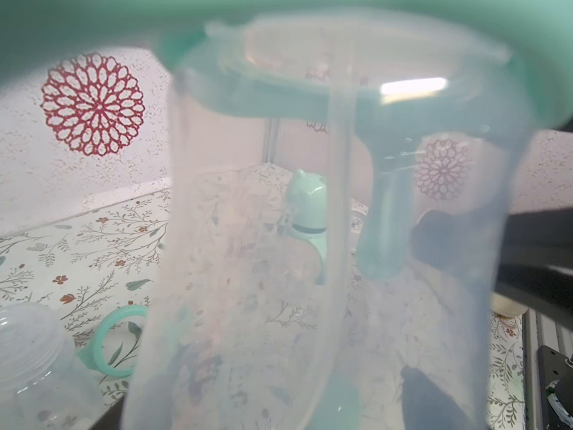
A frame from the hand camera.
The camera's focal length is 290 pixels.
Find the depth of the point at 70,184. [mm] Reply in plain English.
The camera is separated from the point at 70,184 by 547 millimeters.

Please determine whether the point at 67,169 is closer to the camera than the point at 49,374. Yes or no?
no

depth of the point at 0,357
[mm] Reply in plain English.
Looking through the camera, the point at 0,357 is about 180 millimeters away.

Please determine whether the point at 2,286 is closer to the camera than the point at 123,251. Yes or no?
yes

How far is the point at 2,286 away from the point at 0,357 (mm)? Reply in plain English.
Measured in 3D, the distance from the point at 2,286 to the point at 0,357 is 289 millimeters.

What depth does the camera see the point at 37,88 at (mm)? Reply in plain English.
From the viewpoint of this photo, the point at 37,88 is 465 millimeters away.

